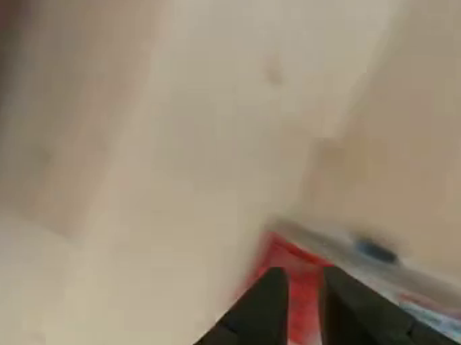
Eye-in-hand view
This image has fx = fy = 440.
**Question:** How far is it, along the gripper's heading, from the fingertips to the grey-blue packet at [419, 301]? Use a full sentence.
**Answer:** Depth-wise, along the approach, the grey-blue packet at [419, 301] lies in front of the fingers by 3.4 in.

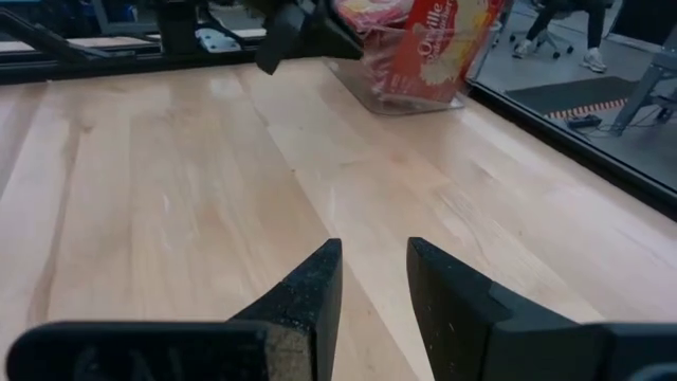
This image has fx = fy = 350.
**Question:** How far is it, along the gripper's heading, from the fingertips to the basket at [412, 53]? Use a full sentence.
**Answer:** Depth-wise, along the approach, the basket at [412, 53] lies in front of the fingers by 12.3 in.

